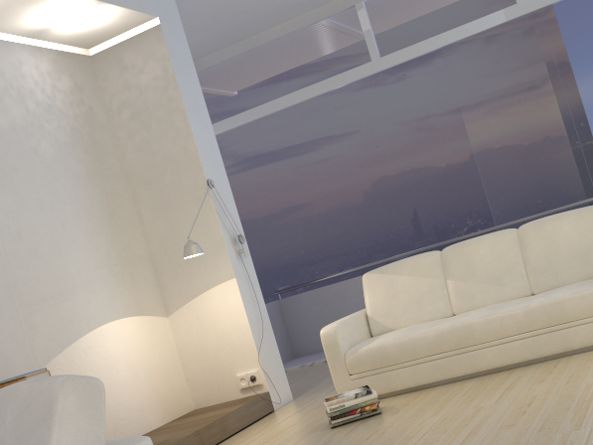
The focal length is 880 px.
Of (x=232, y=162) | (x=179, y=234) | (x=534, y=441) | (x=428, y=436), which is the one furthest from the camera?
(x=232, y=162)

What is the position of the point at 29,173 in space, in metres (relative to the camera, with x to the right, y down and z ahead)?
(-1.87, -0.34, 6.25)

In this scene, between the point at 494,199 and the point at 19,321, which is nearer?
the point at 19,321

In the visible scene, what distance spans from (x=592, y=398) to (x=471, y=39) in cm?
529

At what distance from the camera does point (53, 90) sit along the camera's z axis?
22.2ft

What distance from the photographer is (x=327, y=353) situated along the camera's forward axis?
236 inches

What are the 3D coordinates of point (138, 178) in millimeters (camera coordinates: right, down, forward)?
(-1281, -357, 7223)

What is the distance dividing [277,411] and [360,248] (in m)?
7.30

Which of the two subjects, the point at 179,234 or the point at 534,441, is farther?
the point at 179,234

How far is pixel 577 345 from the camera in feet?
17.4

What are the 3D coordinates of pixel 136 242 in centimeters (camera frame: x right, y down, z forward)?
(-128, 17, 713)

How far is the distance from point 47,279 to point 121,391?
1001mm

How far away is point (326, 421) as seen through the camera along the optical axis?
18.5 feet

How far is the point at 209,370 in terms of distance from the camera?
23.2 feet

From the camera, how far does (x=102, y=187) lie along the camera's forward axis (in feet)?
22.8

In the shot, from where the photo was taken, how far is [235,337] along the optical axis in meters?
6.94

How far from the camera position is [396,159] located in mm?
14269

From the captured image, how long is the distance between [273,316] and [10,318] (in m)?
5.24

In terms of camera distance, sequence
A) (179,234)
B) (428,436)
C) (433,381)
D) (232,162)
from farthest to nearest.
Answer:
(232,162), (179,234), (433,381), (428,436)

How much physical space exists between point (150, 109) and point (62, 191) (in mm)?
1071

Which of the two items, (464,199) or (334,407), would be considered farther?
(464,199)

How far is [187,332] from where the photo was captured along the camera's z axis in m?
7.13

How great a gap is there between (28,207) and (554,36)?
200 inches
